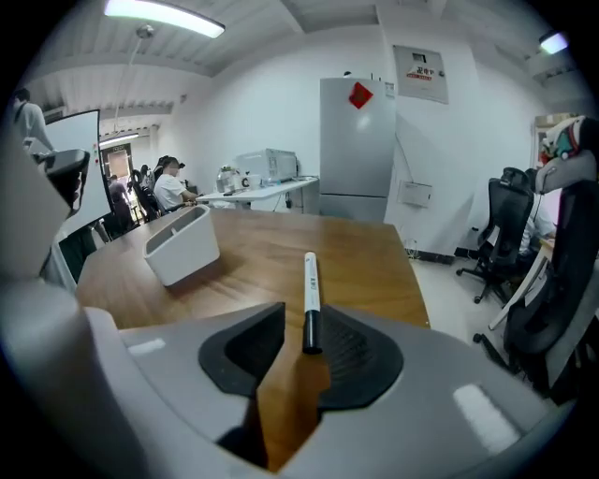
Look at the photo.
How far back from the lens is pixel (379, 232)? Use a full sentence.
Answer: From the lens, pixel (379, 232) is about 30.8 cm away.
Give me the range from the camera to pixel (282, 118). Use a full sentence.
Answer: In this image, the depth of pixel (282, 118) is roughly 142.5 cm.
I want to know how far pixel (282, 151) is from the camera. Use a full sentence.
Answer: Measured from the camera, pixel (282, 151) is 100.3 cm away.
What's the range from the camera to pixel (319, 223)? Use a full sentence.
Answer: Pixel (319, 223) sits 37.0 cm from the camera.
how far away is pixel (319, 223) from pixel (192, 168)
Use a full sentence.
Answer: The actual distance between pixel (192, 168) and pixel (319, 223) is close to 351.1 cm.
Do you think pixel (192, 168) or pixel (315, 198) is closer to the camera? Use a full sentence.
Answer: Looking at pixel (192, 168) and pixel (315, 198), the camera sits closer to pixel (315, 198).
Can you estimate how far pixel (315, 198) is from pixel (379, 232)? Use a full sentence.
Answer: Pixel (379, 232) and pixel (315, 198) are 138.8 cm apart.
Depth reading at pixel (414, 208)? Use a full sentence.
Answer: The distance between the lens and pixel (414, 208) is 111.2 cm.
